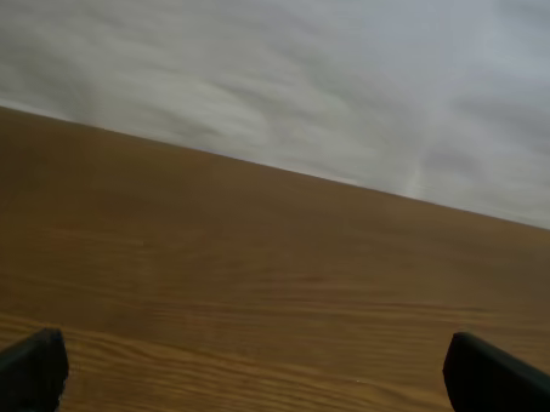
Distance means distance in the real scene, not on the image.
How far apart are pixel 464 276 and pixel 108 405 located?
427mm

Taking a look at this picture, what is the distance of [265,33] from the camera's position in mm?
555

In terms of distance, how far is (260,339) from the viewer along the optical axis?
0.326 meters

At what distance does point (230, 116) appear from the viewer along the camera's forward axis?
61.3 centimetres

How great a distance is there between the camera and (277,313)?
359 millimetres

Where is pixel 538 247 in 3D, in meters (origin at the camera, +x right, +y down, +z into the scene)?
(0.407, 0.065, 0.630)

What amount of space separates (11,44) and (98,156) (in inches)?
8.93

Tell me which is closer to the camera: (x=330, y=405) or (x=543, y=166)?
(x=330, y=405)

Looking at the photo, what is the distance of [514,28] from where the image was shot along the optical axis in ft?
1.827

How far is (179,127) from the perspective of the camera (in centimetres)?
62.0

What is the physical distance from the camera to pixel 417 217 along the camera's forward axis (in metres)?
0.619

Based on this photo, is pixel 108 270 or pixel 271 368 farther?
pixel 108 270

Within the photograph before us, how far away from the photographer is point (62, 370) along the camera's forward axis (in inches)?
3.64

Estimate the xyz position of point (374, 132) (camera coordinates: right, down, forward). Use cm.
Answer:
(15.5, -11.5, 62.7)

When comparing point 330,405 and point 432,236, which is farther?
point 432,236

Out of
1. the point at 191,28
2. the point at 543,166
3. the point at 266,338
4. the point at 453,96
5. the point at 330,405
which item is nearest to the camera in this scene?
the point at 330,405

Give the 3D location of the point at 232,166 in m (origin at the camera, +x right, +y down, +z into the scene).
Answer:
(-0.067, -0.062, 0.613)

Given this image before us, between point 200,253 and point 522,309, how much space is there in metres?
0.372

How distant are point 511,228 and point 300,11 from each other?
487 millimetres

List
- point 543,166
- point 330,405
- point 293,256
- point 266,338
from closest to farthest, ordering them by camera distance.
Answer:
1. point 330,405
2. point 266,338
3. point 293,256
4. point 543,166

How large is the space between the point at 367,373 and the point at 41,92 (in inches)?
23.73

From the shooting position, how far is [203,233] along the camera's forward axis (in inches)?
17.30

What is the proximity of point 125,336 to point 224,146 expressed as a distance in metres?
0.396
